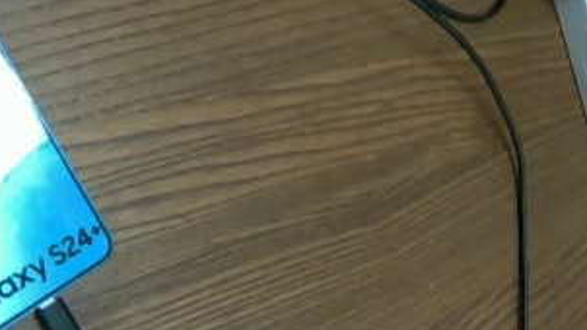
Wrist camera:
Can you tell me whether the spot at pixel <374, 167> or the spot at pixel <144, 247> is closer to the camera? The spot at pixel <144, 247>.
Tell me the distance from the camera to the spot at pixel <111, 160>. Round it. About 29cm.
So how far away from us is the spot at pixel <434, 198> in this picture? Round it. About 41cm.
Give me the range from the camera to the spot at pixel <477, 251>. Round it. About 42cm.
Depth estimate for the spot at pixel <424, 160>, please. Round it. About 41cm.
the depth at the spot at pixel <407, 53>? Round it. About 41cm.
